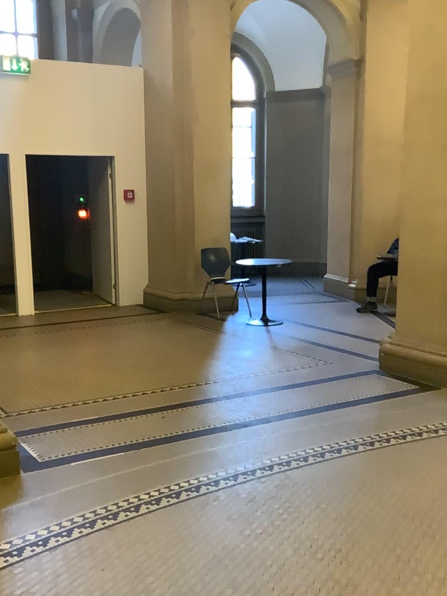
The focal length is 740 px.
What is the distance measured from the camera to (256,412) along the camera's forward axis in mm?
4942

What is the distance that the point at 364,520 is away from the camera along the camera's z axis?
3.39 meters

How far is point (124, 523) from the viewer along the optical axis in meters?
3.36

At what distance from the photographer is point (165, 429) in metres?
4.63

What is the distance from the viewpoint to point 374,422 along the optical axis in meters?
4.73

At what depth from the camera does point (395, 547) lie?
3.13m

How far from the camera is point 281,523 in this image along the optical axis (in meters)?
3.37

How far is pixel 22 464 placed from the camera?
4.03 metres

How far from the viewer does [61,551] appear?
121 inches
